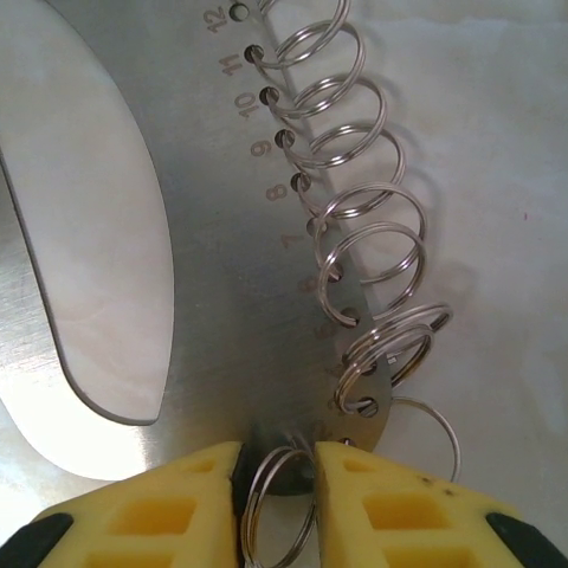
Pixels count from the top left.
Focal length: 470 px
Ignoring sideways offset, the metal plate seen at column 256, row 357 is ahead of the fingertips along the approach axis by 1.2 cm.
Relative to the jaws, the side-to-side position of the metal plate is 0.5 cm left.
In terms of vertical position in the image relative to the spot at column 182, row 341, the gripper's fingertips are further down.
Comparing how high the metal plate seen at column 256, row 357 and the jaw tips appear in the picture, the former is higher.
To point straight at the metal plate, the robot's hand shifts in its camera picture up.
